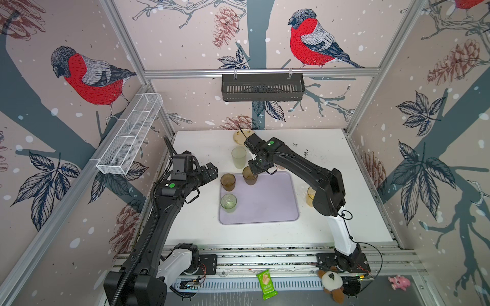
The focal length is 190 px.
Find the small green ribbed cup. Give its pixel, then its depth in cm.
(228, 201), 90.7 cm
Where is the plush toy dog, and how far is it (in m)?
(332, 282), 0.680 m
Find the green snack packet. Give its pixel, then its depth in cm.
(265, 278), 70.1 cm
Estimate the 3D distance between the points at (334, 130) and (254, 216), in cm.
77.7
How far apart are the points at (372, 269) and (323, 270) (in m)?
0.199
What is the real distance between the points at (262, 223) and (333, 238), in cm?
31.1
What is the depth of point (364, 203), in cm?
91.6
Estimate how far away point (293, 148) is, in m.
1.150
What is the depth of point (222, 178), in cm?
92.1
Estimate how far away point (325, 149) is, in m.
1.138
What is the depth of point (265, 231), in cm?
83.7
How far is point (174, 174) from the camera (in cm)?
58.0
